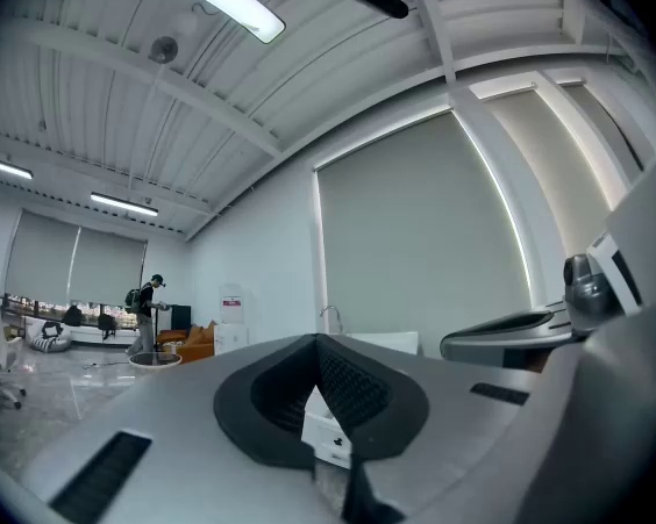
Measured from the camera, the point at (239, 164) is 196.9 cm away.
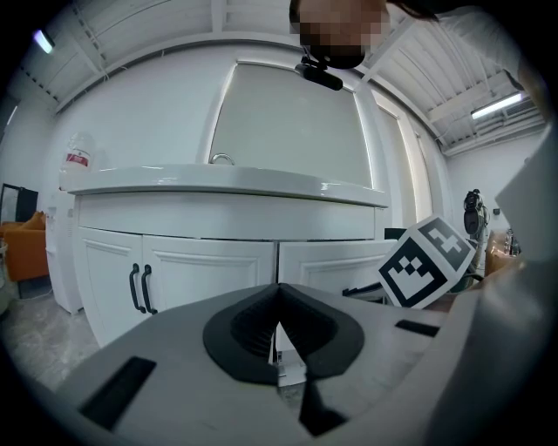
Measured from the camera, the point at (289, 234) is 27.0 cm away.
